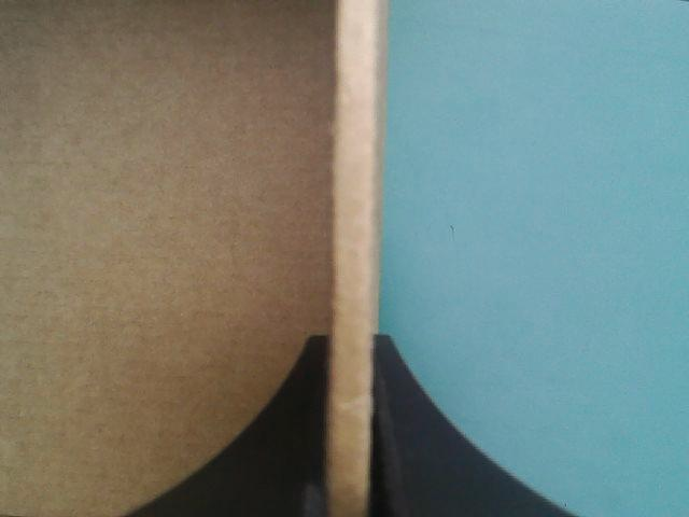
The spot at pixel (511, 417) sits 34 centimeters from the camera.
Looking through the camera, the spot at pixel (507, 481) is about 7 centimeters away.
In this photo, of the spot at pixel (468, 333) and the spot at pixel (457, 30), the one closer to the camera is the spot at pixel (468, 333).
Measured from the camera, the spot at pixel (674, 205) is 36 centimeters away.
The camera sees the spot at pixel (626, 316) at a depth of 35 centimeters.
